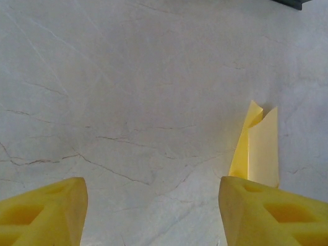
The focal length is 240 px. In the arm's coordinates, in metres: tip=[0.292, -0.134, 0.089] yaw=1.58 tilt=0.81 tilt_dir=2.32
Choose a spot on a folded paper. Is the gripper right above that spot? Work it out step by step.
Folded paper: at (260, 147)
Going straight down, the gripper lands at: (81, 161)
Gap right in the image ≈ 0.200 m
Gap up in the image ≈ -0.010 m (measured parallel to the ground, though from here the point appears above the landing spot)
Image right, in the arm's axes = (cos(yaw), sin(yaw)) = (cos(1.58), sin(1.58)) = (-0.009, 1.000)
Image up, in the arm's axes = (-sin(yaw), cos(yaw)) = (-1.000, -0.009)
Move = gap right · image right + gap up · image up = 0.200 · (-0.009, 1.000) + (-0.010) · (-1.000, -0.009) = (0.008, 0.200) m
Goal = tip + move = (0.292, -0.134) + (0.008, 0.200) = (0.300, 0.066) m
Distance to move = √(0.008² + 0.200²) = 0.200 m
Lined up (within 0.02 m)? 0.200 ≥ 0.02, so no
